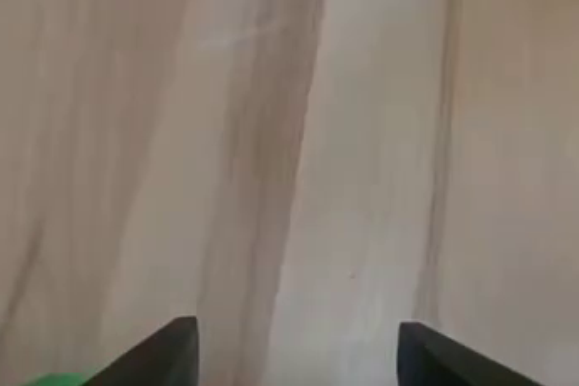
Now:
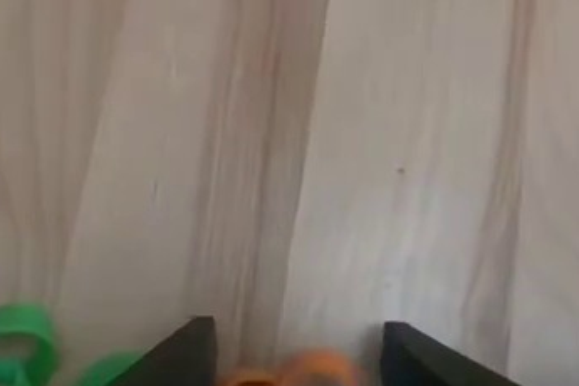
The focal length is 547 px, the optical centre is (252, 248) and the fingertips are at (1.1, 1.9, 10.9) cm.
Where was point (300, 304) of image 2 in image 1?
[277, 371]
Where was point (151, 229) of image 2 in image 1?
[165, 312]
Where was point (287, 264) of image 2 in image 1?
[268, 341]
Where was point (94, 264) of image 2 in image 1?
[119, 341]
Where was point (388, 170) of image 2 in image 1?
[343, 274]
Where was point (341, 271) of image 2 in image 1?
[307, 349]
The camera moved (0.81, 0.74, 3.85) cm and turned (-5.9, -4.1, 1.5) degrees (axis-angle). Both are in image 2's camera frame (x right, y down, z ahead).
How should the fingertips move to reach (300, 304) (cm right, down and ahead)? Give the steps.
Same point in image 1: (277, 371)
Lens distortion: small
With the camera's turn undone = (277, 371) rotated by (5.9, 4.1, -1.5) degrees = (318, 312)
Disparity in x = 318 - 300 = 18 px
Pixels from centre = 318 - 252 = 66 px
Depth = (focal length · move right - pixels from centre · move ahead) / disparity = (547 · 0.81 - 66 · 3.85) / 18 = (443.07 - 254.1) / 18 = 188.97 / 18 = 10.5 cm
Right of the camera = (x - centre x) · depth / focal length = (300 - 252) · 10.5 / 547 = 0.9 cm
Down from the camera = (y - centre y) · depth / focal length = (304 - 248) · 10.5 / 547 = 1.1 cm
From the fingertips = (right, down, depth) - fingertips = (0.9, 1.1, 10.5) - (1.1, 1.9, 10.9) = (-0.2, -0.8, -0.4) cm
Would closing now pinch that exact spot? yes
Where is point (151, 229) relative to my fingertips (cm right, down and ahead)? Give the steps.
Same point in image 1: (165, 312)
Lens distortion: small
With the camera's turn undone = (165, 312) rotated by (5.9, 4.1, -1.5) degrees = (206, 257)
Disparity in x = 206 - 151 = 55 px
Pixels from centre = 206 - 252 = -46 px
Depth = (focal length · move right - pixels from centre · move ahead) / disparity = (547 · 0.81 - (-46) · 3.85) / 55 = (443.07 - (-177.1)) / 55 = 620.17 / 55 = 11.3 cm
Right of the camera = (x - centre x) · depth / focal length = (151 - 252) · 11.3 / 547 = -2.1 cm
Down from the camera = (y - centre y) · depth / focal length = (229 - 248) · 11.3 / 547 = -0.4 cm
From the fingertips = (right, down, depth) - fingertips = (-2.1, -0.4, 11.3) - (1.1, 1.9, 10.9) = (-3.2, -2.3, 0.4) cm
Would closing now pinch that exact spot? no
